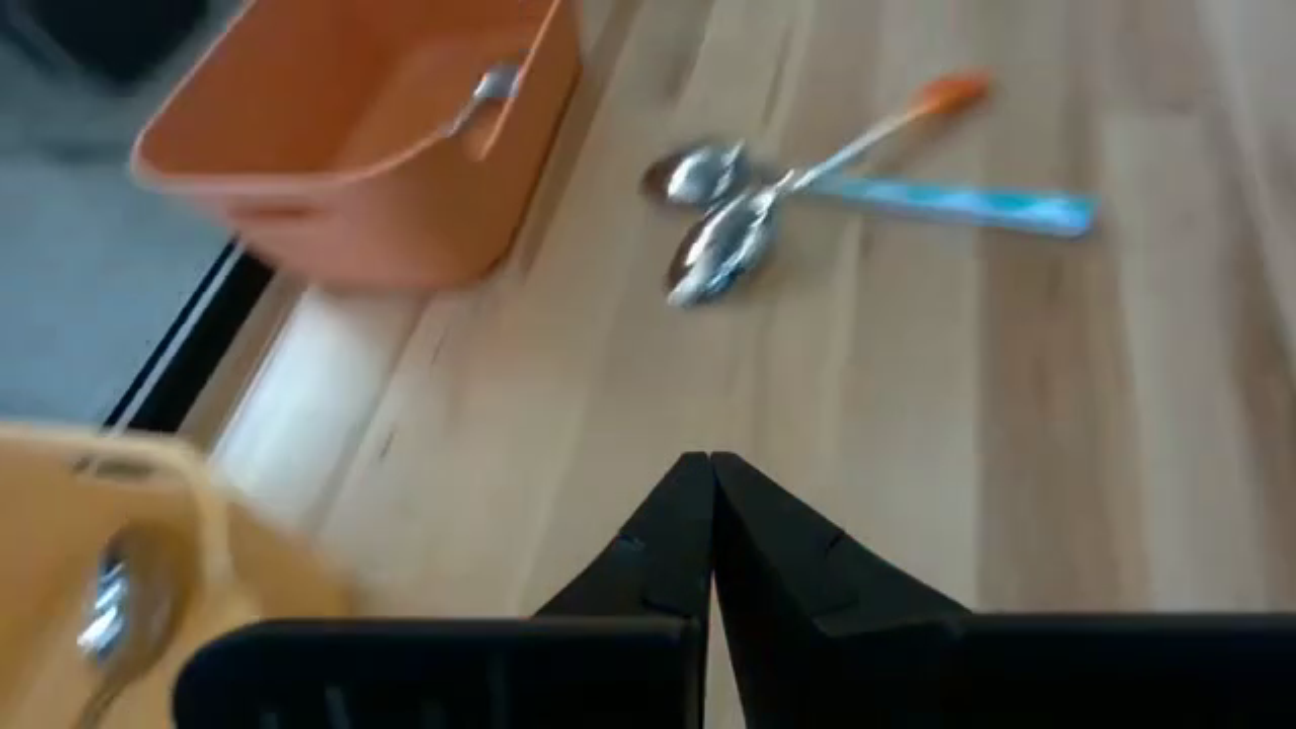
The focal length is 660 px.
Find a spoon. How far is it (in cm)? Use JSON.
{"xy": [721, 250], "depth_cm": 25.8}
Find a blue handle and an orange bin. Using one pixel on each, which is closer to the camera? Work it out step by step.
Blue handle: at (1056, 213), depth ≈ 23.5 cm
Orange bin: at (290, 140), depth ≈ 32.2 cm
Comparison: 23.5 < 32.2
Answer: blue handle
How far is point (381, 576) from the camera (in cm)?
22.6
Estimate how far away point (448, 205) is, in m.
0.245
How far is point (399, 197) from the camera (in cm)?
23.0
